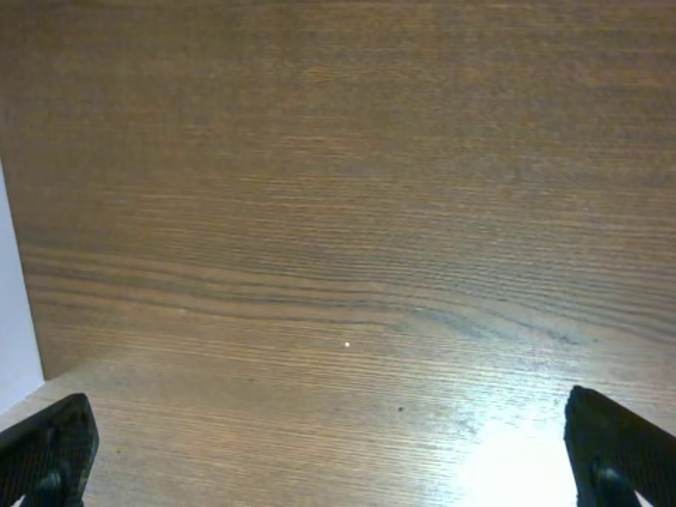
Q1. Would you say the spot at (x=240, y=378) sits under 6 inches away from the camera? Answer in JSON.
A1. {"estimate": false}

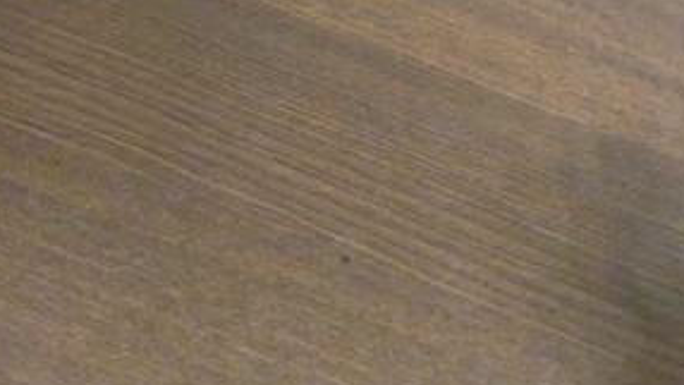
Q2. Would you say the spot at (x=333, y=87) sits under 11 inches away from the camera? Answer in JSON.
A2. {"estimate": false}

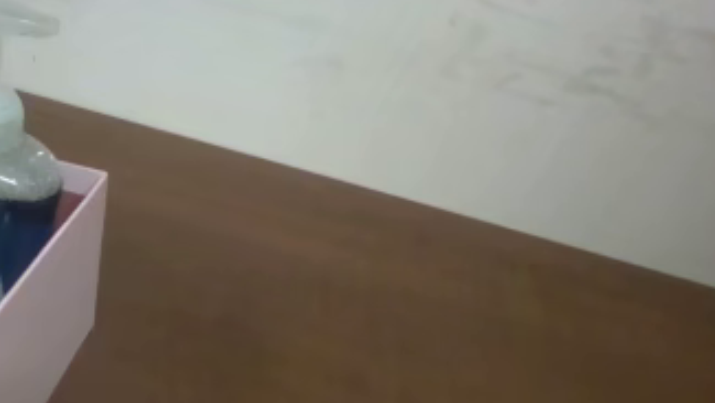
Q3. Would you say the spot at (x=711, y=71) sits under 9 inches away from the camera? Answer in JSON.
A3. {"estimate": false}

